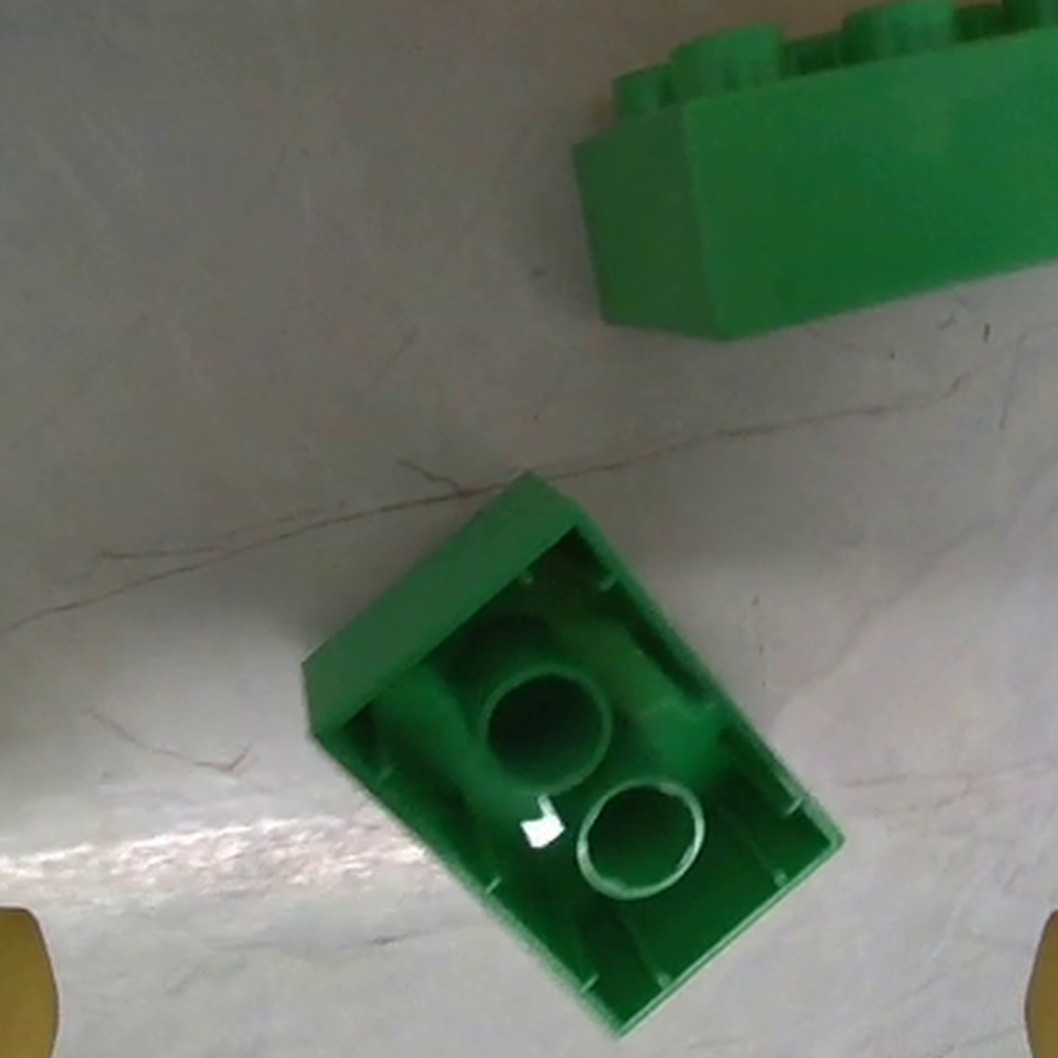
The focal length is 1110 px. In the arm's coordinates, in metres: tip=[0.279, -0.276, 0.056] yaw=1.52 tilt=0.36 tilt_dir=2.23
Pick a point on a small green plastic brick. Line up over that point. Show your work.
Small green plastic brick: pixel (513, 696)
Going straight down, the gripper lands at: (497, 882)
Offset right in the image ≈ 0.003 m
Offset up in the image ≈ 0.017 m
Image right, in the arm's axes = (cos(yaw), sin(yaw)) = (cos(1.52), sin(1.52)) = (0.051, 0.999)
Image up, in the arm's axes = (-sin(yaw), cos(yaw)) = (-0.999, 0.051)
Move = offset right * image right + offset up * image up = 0.003 * (0.051, 0.999) + 0.017 * (-0.999, 0.051) = (-0.017, 0.004) m
New position = tip + move = (0.279, -0.276) + (-0.017, 0.004) = (0.262, -0.272) m
Distance to move = sqrt((-0.017)^2 + 0.004^2) = 0.017 m
Lined up already (within 0.02 m)? 0.017 < 0.02, so yes
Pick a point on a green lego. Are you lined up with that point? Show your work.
Green lego: pixel (921, 147)
Going straight down, the gripper lands at: (497, 882)
Offset right in the image ≈ 0.033 m
Offset up in the image ≈ 0.068 m
Image right, in the arm's axes = (cos(yaw), sin(yaw)) = (cos(1.52), sin(1.52)) = (0.051, 0.999)
Image up, in the arm's axes = (-sin(yaw), cos(yaw)) = (-0.999, 0.051)
Move = offset right * image right + offset up * image up = 0.033 * (0.051, 0.999) + 0.068 * (-0.999, 0.051) = (-0.066, 0.036) m
New position = tip + move = (0.279, -0.276) + (-0.066, 0.036) = (0.213, -0.240) m
Distance to move = sqrt((-0.066)^2 + 0.036^2) = 0.075 m
Lined up (within 0.02 m)? 0.075 >= 0.02, so no
